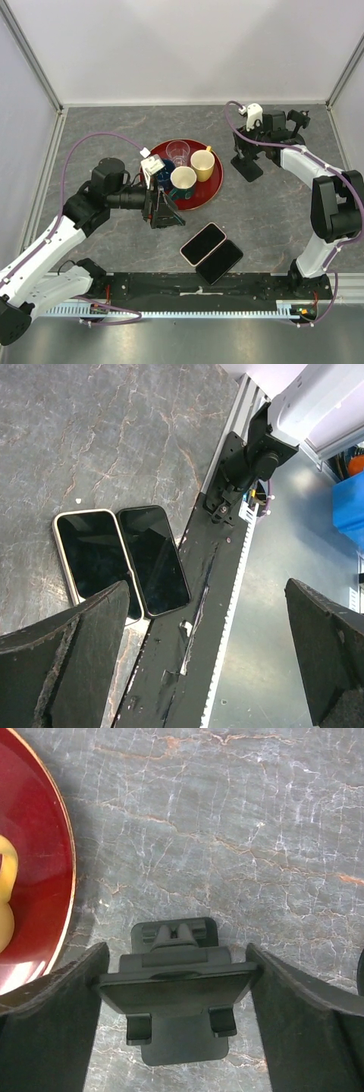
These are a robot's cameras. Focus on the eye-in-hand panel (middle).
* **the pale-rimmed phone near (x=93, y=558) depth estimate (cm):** 36.2
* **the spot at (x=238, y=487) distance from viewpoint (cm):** 52.1
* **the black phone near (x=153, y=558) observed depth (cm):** 40.5
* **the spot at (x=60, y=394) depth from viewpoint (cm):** 40.8
